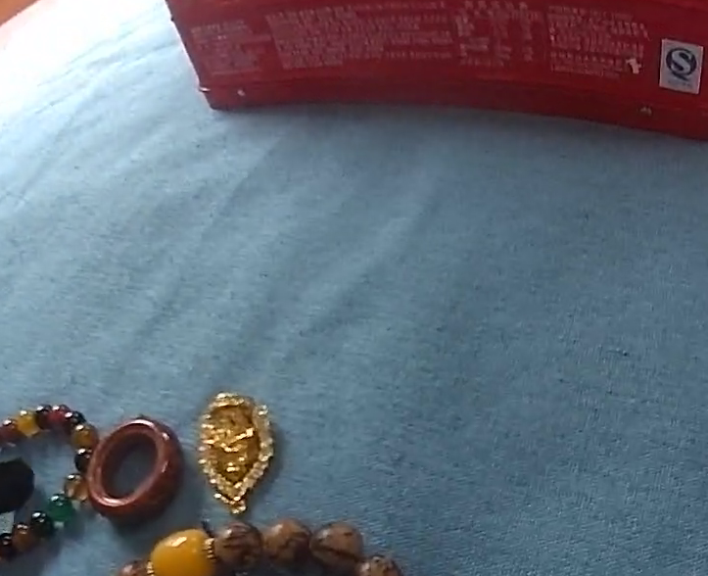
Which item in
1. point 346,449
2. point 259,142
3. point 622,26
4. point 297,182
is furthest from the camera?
point 259,142

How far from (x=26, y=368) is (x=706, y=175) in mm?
251

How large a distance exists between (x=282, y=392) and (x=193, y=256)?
7.7cm

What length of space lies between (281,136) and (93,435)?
0.149 metres

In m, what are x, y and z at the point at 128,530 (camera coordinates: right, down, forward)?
(-0.060, 0.060, 0.140)

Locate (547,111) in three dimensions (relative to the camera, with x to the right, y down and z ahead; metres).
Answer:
(0.074, -0.074, 0.225)

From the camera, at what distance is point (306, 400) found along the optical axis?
155 millimetres

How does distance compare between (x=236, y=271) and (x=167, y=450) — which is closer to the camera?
(x=167, y=450)

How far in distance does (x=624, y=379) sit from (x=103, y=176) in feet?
0.826

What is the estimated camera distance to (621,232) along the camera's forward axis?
0.173 m

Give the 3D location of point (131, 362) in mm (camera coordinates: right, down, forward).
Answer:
(-71, 21, 182)

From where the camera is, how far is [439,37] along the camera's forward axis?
22.3 cm

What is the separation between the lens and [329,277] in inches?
7.27

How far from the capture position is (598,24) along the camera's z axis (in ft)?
0.624

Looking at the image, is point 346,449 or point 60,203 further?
point 60,203

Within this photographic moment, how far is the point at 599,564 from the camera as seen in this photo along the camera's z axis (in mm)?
107

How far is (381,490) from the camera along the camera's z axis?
0.132 metres

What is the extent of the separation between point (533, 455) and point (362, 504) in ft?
0.134

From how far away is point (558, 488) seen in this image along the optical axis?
12.1 cm

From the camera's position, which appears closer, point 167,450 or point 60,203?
point 167,450

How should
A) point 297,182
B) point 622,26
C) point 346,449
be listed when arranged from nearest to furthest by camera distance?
point 346,449 < point 622,26 < point 297,182

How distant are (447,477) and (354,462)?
0.023m

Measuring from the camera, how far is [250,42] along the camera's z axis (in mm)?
260
